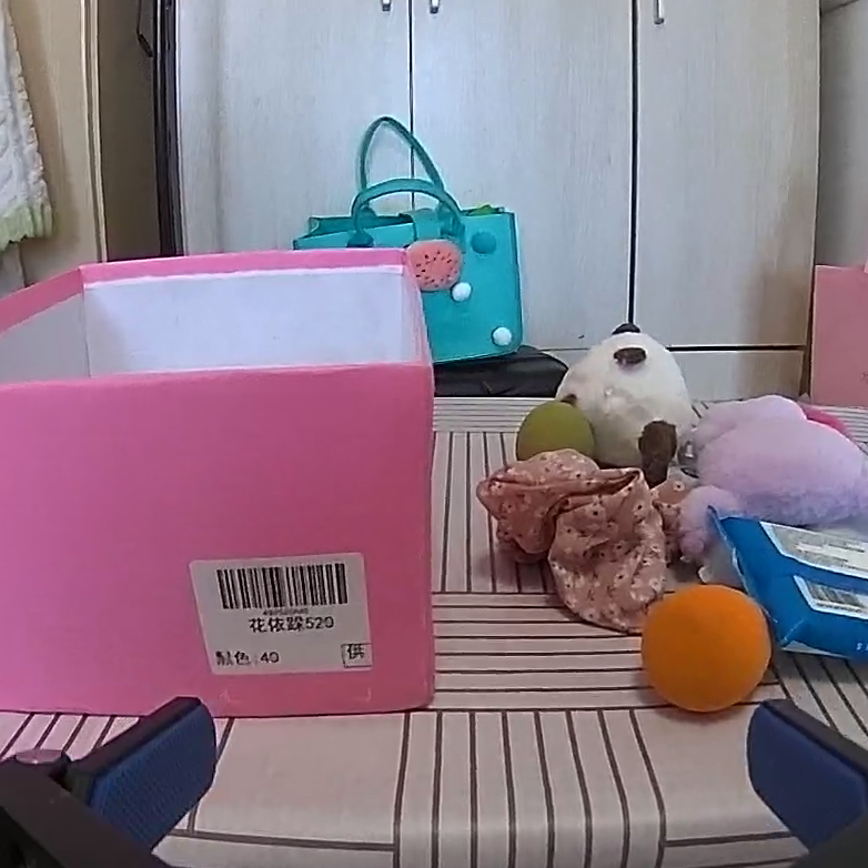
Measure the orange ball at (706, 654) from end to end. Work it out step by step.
Actual span ≈ 3.8 cm
Endpoints: (706, 584), (706, 713)
Span in pixels = 713 − 584 = 129 px
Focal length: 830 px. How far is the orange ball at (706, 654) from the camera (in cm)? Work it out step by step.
Distance = focal length × actual span / span in pixels = 830 × 3.8 / 129 = 24.4 cm
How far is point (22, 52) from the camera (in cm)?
101.0
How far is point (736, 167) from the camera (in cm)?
118.7
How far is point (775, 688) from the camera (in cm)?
25.3
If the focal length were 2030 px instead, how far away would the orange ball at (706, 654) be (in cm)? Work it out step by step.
Distance = focal length × actual span / span in pixels = 2030 × 3.8 / 129 = 59.8 cm
